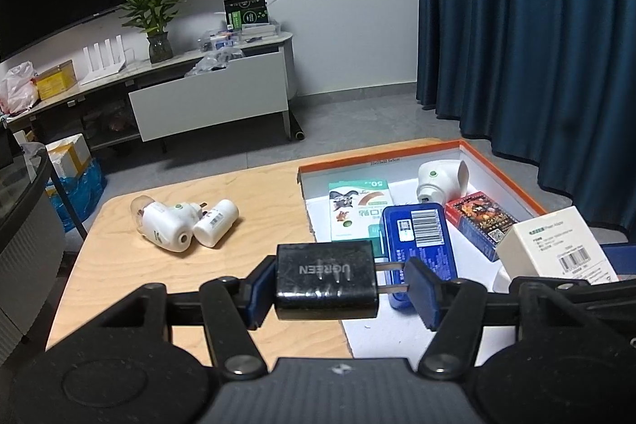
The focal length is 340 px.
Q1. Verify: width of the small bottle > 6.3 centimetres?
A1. No.

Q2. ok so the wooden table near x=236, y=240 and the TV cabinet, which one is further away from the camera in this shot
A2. The TV cabinet.

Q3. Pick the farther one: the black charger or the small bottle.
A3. The small bottle.

